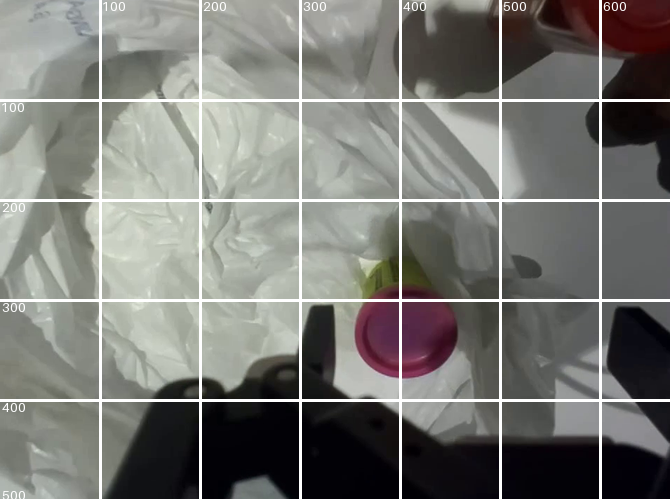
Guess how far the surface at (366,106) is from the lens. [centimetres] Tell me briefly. Roughly 18.9 centimetres.
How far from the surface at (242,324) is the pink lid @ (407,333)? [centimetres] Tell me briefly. About 10.4 centimetres.
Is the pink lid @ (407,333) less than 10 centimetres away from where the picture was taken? nope
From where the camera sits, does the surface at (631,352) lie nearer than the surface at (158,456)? nope
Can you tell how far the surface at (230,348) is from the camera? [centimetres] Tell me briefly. The camera is 31.1 centimetres from the surface at (230,348).
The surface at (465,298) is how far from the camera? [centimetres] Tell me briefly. Depth: 23.6 centimetres.
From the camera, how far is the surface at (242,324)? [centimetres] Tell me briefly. It's 30.6 centimetres away.
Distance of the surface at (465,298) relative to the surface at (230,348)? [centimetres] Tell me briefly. Roughly 14.8 centimetres in a straight line.
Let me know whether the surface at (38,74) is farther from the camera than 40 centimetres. nope
